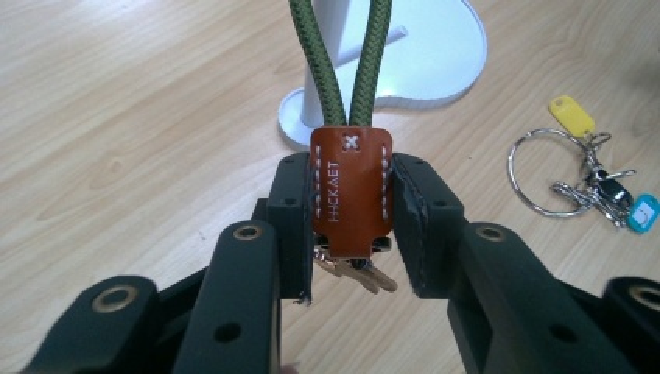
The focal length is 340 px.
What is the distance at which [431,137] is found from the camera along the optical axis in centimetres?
31.3

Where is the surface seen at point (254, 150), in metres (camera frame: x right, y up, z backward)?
(-0.062, 0.030, -0.284)

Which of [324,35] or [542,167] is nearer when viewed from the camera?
[324,35]

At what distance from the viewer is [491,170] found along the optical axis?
31.0cm

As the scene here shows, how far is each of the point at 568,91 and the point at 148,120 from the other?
41.7 cm

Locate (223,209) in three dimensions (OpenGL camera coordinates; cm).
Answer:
(-8.2, -1.8, -26.4)

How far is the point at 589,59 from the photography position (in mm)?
378

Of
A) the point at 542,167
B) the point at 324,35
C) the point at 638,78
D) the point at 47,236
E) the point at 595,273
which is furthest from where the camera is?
the point at 638,78

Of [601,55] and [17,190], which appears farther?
[601,55]

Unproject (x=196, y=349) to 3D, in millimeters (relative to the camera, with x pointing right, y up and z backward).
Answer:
(-19, -24, -49)

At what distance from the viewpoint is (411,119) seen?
0.32 m

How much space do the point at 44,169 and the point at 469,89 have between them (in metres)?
0.38

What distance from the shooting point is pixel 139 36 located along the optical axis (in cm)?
30.4

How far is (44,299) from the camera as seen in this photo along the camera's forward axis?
227 millimetres

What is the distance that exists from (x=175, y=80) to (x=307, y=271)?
273 millimetres

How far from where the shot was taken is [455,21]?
34.8 centimetres

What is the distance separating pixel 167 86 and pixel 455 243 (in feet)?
0.95

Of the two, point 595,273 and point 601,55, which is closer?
point 595,273

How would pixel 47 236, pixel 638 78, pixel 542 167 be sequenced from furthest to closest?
pixel 638 78
pixel 542 167
pixel 47 236

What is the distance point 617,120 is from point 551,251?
179 mm

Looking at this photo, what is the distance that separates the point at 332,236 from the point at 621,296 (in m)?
0.07

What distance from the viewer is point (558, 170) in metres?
0.32

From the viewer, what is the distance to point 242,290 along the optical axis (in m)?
0.06
